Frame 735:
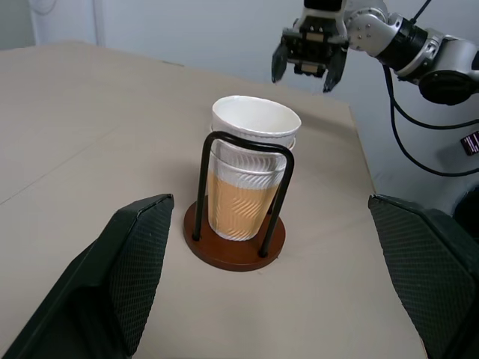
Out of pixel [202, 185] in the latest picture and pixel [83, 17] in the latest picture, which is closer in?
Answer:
Pretty sure it's pixel [202, 185] in the latest picture.
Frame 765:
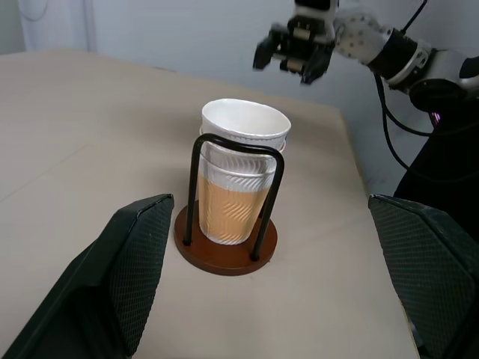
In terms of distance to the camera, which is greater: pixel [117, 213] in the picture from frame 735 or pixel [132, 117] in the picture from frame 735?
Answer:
Probably pixel [132, 117] in the picture from frame 735.
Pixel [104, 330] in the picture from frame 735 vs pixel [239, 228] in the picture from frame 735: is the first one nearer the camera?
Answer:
Yes
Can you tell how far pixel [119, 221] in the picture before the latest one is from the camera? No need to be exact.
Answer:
Depth: 7 cm.
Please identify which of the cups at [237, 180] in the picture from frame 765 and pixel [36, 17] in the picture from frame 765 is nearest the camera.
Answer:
The cups at [237, 180] in the picture from frame 765 is the nearer one.
